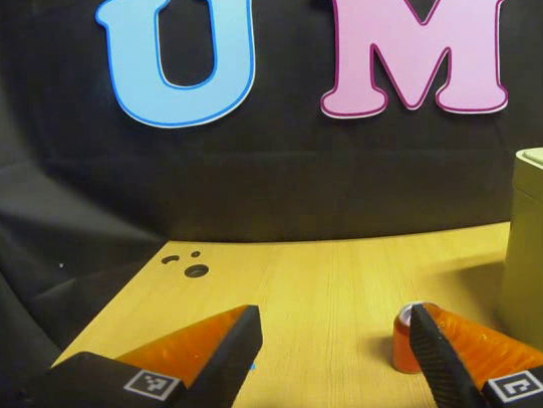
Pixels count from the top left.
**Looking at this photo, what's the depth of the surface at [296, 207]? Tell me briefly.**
From where the picture was taken, the surface at [296, 207] is about 65.3 centimeters away.

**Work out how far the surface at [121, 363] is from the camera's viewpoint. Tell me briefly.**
Looking through the camera, the surface at [121, 363] is about 8.9 centimeters away.

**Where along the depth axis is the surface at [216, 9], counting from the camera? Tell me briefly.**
From the lens, the surface at [216, 9] is about 46.1 centimeters away.

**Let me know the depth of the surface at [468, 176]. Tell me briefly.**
The camera sees the surface at [468, 176] at a depth of 54.8 centimeters.

